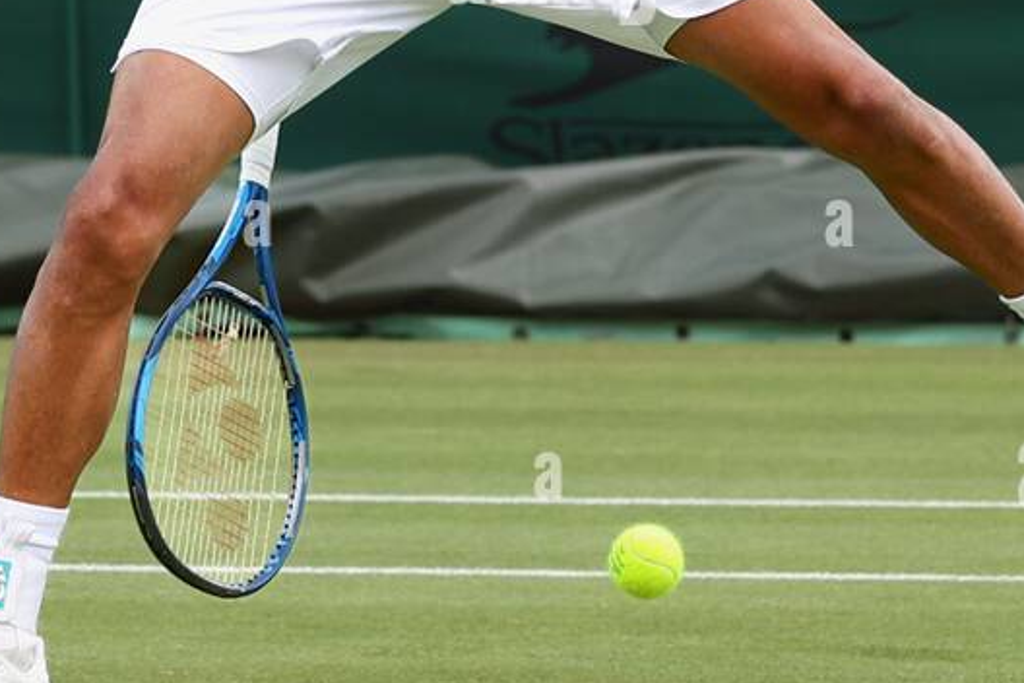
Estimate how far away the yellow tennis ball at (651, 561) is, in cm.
730.9
